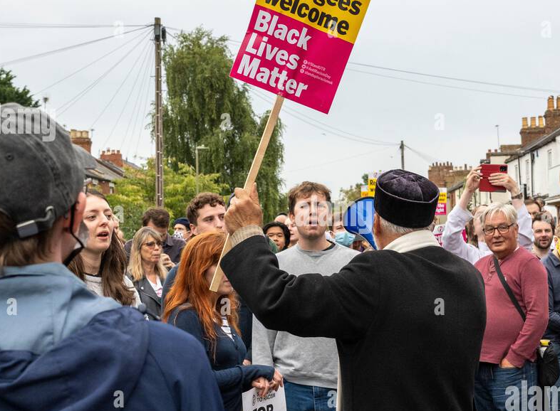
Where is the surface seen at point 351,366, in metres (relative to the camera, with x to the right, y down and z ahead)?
(0.27, 0.60, 2.77)

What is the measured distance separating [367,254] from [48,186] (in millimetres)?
1587

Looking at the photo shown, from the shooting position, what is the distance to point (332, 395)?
4539 mm

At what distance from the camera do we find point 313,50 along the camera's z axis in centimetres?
345

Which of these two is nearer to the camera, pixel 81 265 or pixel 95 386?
pixel 95 386

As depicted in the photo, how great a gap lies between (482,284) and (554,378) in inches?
122

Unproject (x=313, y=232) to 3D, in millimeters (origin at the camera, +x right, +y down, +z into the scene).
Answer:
(219, 176, 4960)

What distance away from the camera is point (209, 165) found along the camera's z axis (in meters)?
37.5

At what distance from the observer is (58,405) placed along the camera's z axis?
4.46ft

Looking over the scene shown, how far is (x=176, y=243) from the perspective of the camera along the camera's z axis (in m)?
9.56

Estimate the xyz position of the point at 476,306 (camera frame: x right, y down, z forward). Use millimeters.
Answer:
(788, 405, 2953)

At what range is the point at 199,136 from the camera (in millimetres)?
37623

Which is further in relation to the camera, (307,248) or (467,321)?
(307,248)

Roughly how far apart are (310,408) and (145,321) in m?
3.31

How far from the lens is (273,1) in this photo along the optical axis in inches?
133

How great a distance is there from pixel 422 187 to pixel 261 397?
71.3 inches

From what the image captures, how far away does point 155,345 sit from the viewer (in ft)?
4.84

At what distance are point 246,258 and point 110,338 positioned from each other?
1327 mm

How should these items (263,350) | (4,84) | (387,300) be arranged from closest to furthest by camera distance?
(387,300)
(263,350)
(4,84)

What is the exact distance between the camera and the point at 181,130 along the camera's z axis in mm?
37356

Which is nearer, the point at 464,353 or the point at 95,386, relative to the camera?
the point at 95,386

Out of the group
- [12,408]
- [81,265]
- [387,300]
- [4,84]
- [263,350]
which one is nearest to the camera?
[12,408]

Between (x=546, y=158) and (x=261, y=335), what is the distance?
128 feet
